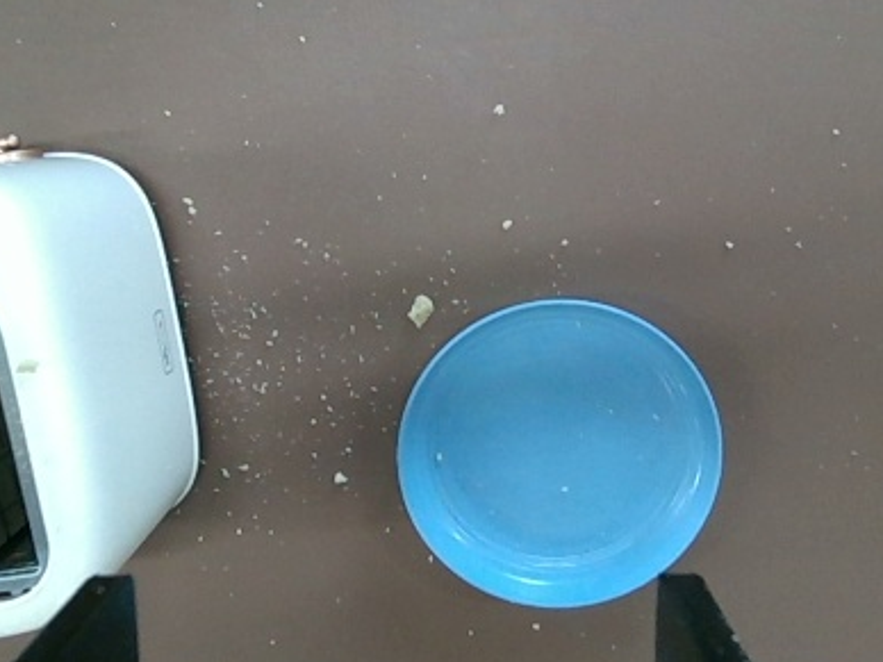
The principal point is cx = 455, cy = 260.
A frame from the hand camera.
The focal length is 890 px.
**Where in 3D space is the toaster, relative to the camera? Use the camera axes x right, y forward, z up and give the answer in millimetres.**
(-196, 387, -3)

